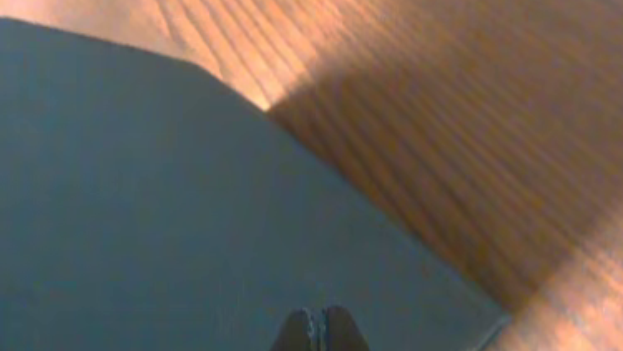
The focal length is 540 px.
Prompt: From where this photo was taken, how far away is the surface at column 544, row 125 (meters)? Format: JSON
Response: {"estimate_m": 0.298}

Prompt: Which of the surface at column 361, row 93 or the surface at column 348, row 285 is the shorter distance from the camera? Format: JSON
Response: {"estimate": "surface at column 348, row 285"}

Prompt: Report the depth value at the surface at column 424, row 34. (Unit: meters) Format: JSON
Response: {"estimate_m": 0.336}

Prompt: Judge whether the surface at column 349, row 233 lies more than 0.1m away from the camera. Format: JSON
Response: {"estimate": true}

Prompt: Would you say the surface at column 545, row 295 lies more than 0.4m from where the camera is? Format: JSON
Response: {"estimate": false}

